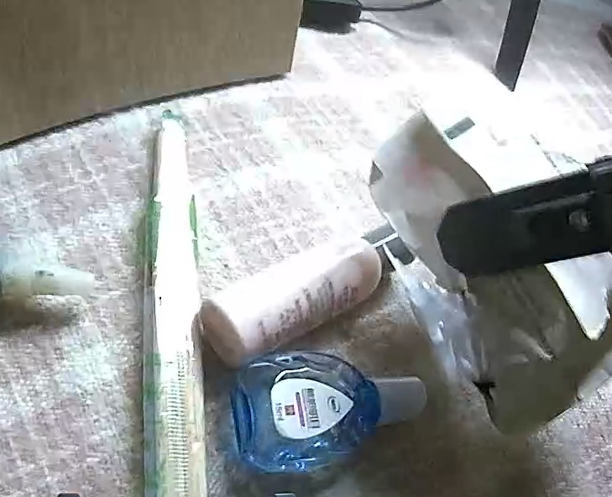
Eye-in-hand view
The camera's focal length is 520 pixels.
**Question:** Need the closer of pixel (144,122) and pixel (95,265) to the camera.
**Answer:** Pixel (95,265)

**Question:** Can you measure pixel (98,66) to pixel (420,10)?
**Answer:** 20.4 centimetres

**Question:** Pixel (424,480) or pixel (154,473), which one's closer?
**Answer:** Pixel (154,473)

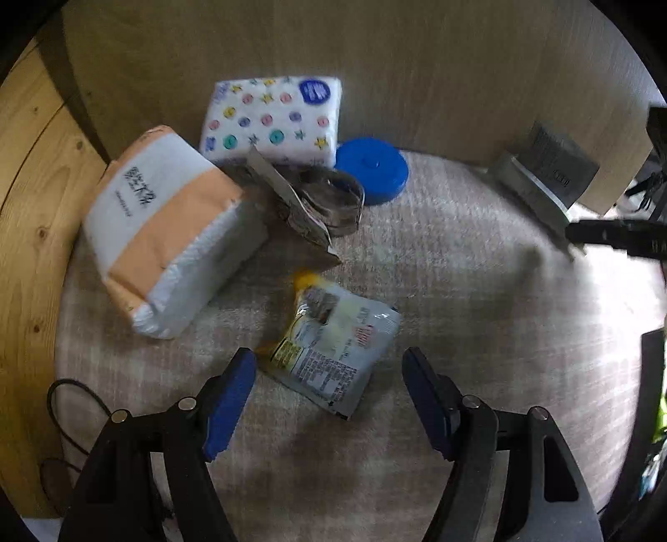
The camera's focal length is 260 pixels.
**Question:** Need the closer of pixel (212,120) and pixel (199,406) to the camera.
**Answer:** Pixel (199,406)

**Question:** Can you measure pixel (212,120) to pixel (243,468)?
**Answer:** 19.3 centimetres

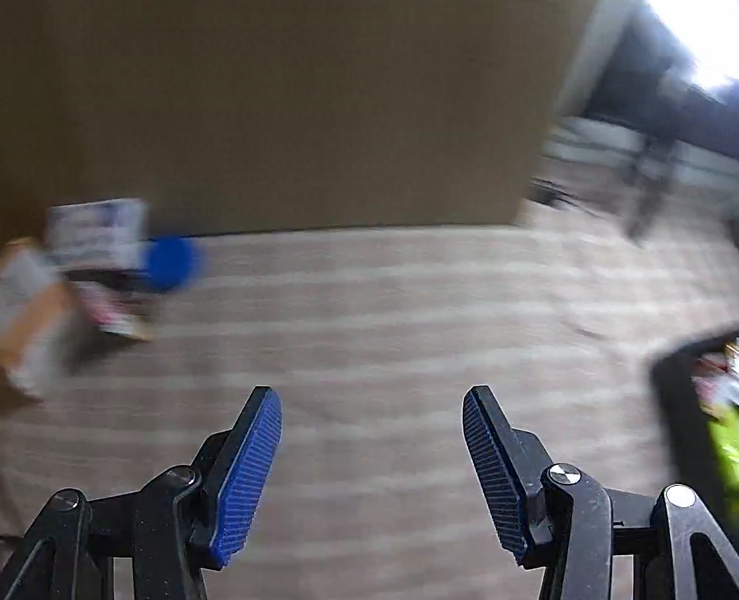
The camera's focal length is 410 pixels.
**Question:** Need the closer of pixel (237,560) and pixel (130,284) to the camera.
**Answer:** Pixel (237,560)

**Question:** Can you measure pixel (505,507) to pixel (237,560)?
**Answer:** 24.3 centimetres

